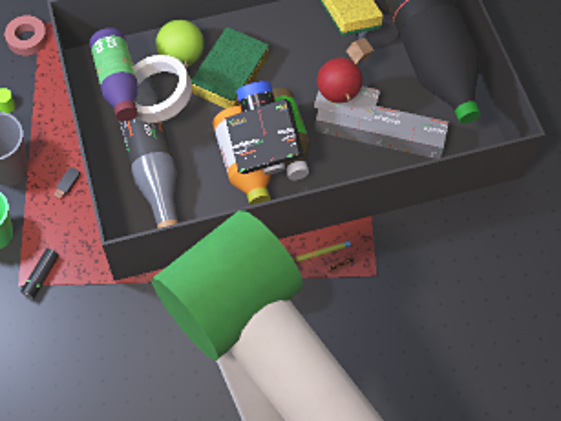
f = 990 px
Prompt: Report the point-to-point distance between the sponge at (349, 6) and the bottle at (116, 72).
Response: 1.2 feet

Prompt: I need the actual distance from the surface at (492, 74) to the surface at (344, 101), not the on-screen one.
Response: 0.7 feet

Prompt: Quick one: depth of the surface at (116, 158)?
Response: 4.7 feet

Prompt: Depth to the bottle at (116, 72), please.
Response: 4.4 feet

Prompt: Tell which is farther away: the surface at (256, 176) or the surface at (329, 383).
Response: The surface at (256, 176)

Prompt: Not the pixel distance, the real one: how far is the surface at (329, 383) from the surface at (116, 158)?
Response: 2.2 feet

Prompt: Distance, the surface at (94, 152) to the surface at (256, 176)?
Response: 0.8 feet

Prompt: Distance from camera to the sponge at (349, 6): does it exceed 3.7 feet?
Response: Yes

